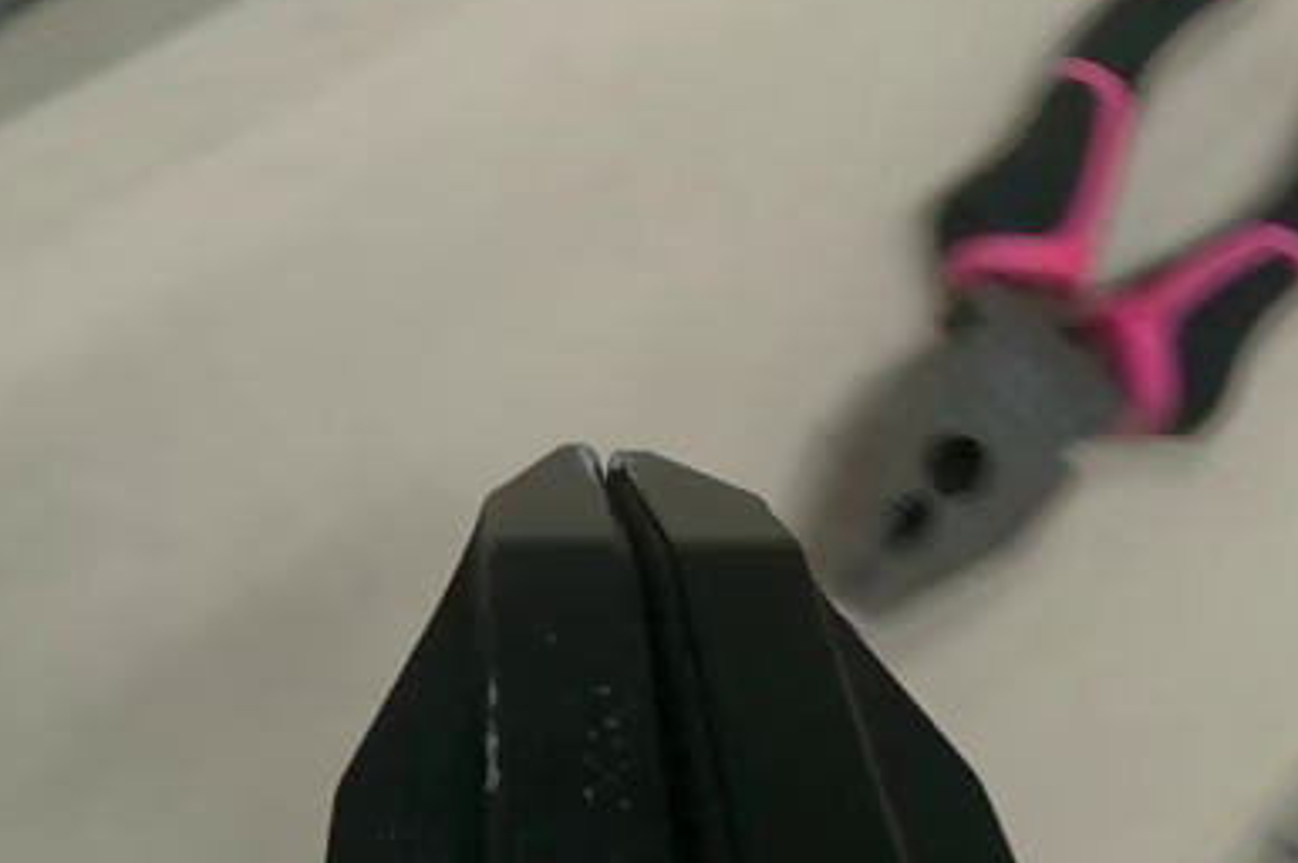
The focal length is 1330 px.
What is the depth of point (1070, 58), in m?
0.200
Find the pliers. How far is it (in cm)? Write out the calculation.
Pixel: (1046, 362)
Edge pixels: (974, 176), (1230, 380)
Apparent size = √((1230 − 974)² + (380 − 176)²) = 327 px
Actual size ≈ 4.4 cm
Distance = focal length × actual size ÷ apparent size = 1330 × 4.4 ÷ 327 = 17.9 cm
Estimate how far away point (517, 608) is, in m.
0.071
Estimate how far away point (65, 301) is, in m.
0.166
